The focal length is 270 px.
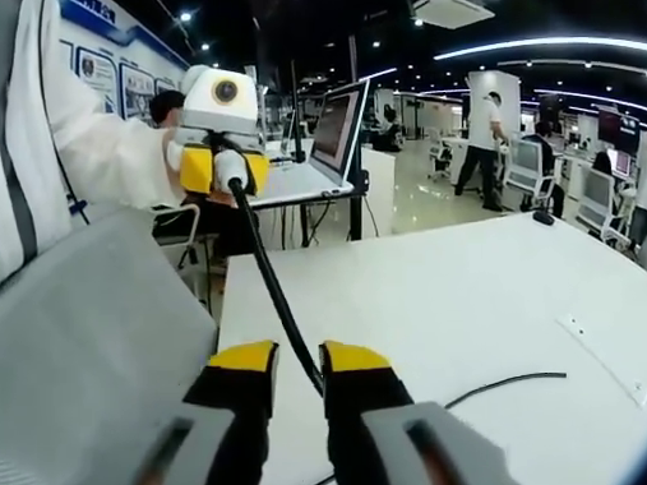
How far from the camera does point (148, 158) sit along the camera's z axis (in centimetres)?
25.3

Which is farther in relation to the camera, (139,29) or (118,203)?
(139,29)

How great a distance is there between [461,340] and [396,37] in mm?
5344

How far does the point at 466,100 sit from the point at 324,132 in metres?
5.529

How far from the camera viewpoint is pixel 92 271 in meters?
0.209

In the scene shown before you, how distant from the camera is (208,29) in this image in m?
2.767

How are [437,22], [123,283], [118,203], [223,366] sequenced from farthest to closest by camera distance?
[437,22], [118,203], [123,283], [223,366]

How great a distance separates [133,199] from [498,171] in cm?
390.1

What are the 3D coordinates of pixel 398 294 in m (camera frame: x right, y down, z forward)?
(0.140, 0.097, 0.480)

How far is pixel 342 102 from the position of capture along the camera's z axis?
2.023 ft

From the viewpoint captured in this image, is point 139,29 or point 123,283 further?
point 139,29

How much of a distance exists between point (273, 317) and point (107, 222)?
0.294m

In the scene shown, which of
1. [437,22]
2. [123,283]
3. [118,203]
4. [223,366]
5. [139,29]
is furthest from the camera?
[437,22]

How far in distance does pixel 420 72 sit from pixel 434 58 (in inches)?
20.87

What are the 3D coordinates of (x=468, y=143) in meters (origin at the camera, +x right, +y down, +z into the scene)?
(2.108, -1.358, 3.245)

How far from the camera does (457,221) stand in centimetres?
281.1

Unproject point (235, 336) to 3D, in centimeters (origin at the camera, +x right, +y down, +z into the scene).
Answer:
(-13.4, 14.9, 38.6)

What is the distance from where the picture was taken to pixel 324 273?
0.552 metres

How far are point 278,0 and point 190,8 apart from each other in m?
3.132

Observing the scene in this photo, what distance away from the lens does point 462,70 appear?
4.516 m

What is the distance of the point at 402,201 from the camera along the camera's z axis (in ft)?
11.558

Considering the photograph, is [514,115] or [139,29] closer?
[139,29]

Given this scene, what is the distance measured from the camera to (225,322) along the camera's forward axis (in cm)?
41.5
